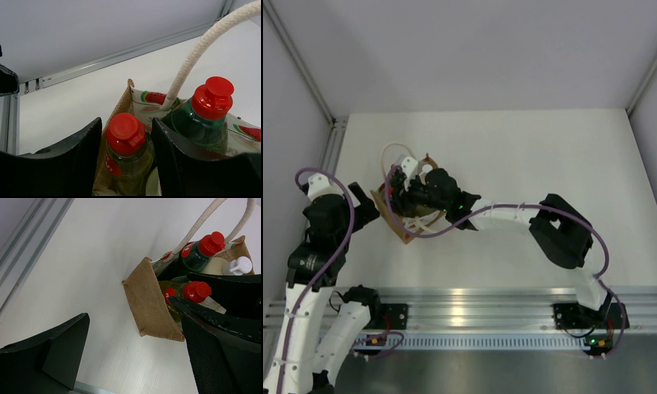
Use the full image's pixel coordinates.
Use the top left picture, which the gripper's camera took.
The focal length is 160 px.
How far apart, point to point, are the red cap located at (209,107) and pixel (155,122) (cm)? Reply in plain English.
About 4.3 cm apart.
How far apart, point to point, are pixel (188,74) and pixel (161,82) (cm)? Reply in plain English.
About 24.1 cm apart.
How far apart, point to point, are pixel (68,92) and pixel (56,76) (cm)? Reply in plain English.
About 8.9 cm apart.
How far apart, point to point, are pixel (46,77) and pixel (253,142) (cm)? Reply in plain English.
About 47.4 cm apart.
Which of pixel (68,92) and pixel (155,122) is at the greater distance from the camera? Reply in plain English.
It would be pixel (68,92).
